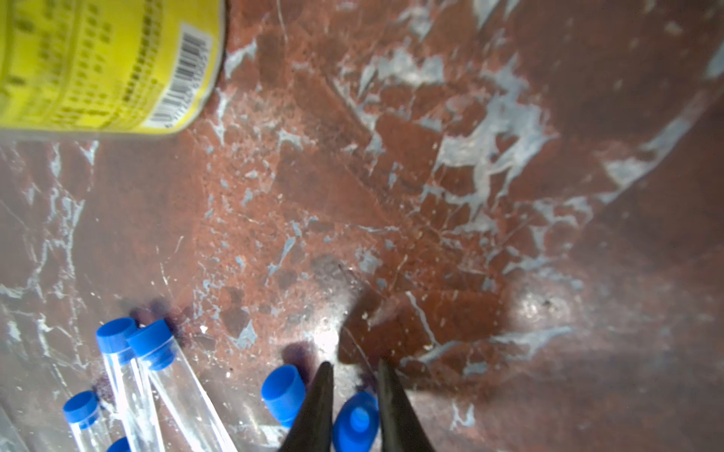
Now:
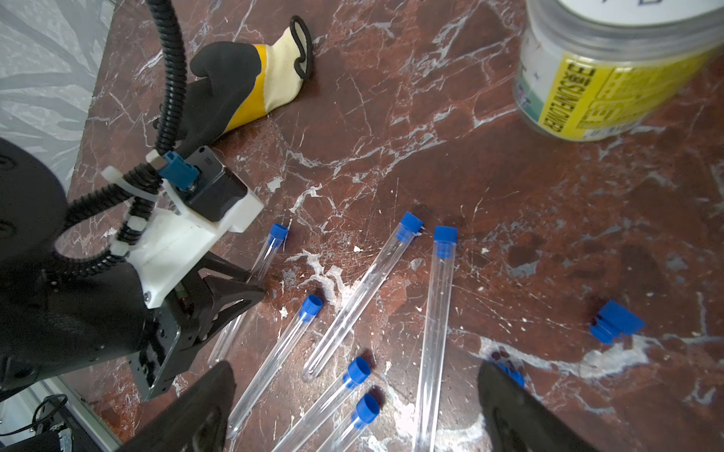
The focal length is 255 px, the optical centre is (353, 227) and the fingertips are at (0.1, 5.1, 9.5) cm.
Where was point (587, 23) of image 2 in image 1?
out of view
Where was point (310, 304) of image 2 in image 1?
out of view
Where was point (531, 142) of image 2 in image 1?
[150, 156]
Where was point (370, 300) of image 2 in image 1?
[161, 423]
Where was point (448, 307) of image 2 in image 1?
[214, 409]
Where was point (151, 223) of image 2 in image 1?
out of view
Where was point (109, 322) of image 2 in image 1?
out of view
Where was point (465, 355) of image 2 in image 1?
[260, 447]
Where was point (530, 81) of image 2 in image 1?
out of view
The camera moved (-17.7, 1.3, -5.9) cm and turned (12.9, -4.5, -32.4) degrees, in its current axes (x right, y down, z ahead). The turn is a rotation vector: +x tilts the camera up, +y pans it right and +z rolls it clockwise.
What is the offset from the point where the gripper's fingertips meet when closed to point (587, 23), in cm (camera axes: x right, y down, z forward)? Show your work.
In image 1: out of view, so can't triangulate
Depth ≈ 10.0 cm
Right of the camera ≈ 9.2 cm
Down from the camera ≈ -7.5 cm
Offset = (right, down, depth) - fingertips = (9.2, -7.5, 10.0) - (0.1, 5.1, 9.5) = (9.1, -12.6, 0.5) cm
Would the fingertips close on that exact spot? no
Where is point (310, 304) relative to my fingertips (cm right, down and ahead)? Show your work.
In image 1: out of view, so can't triangulate
Depth ≈ 21.8 cm
Right of the camera ≈ -3.6 cm
Down from the camera ≈ 6.2 cm
Offset = (right, down, depth) - fingertips = (-3.6, 6.2, 21.8) - (0.1, 5.1, 9.5) = (-3.7, 1.1, 12.3) cm
Would the fingertips close on that exact spot? no
